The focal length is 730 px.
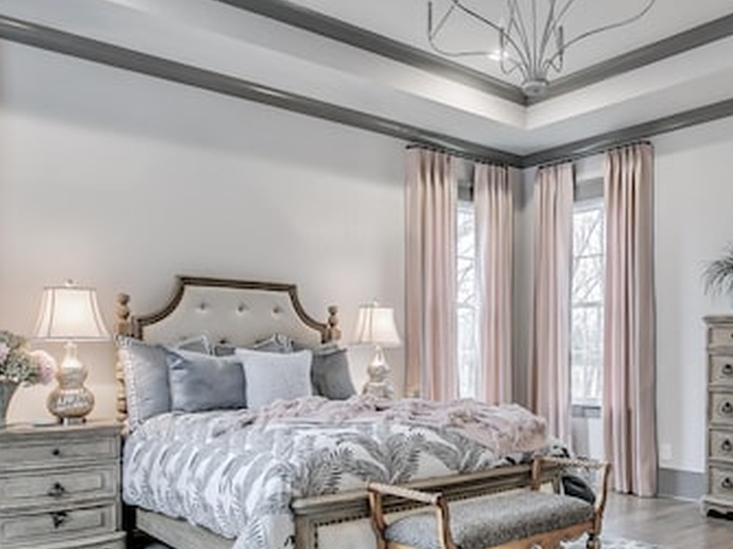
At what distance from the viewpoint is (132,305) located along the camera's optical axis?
4.88 m

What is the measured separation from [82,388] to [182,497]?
1162 mm

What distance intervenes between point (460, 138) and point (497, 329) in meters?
1.73

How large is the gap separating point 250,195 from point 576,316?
9.92 ft

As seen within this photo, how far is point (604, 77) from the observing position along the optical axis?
555cm

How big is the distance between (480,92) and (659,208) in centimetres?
172

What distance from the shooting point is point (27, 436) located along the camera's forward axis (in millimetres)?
3924

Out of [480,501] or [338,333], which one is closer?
[480,501]

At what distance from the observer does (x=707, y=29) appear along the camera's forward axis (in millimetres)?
4802

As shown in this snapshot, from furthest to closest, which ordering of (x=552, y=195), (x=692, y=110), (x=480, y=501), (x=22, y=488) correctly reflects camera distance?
(x=552, y=195)
(x=692, y=110)
(x=22, y=488)
(x=480, y=501)

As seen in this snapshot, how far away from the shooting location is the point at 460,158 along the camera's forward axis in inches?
263

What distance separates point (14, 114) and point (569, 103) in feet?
12.7

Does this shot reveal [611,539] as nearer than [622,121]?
Yes

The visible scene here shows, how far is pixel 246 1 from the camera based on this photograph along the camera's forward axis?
4.68m

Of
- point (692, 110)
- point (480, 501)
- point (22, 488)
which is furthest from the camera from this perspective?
point (692, 110)

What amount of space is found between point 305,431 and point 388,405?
2.89 feet

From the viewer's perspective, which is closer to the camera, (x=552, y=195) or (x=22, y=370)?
(x=22, y=370)

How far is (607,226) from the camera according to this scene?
6.07m

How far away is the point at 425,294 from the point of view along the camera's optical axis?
6.19 meters

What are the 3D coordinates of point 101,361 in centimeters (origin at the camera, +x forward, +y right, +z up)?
(475, -163, -56)

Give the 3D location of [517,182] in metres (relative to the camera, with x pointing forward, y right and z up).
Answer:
(7.03, 1.47, 0.88)

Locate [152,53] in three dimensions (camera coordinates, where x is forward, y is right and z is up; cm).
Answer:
(497, -133, 138)

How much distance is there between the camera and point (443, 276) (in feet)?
20.6
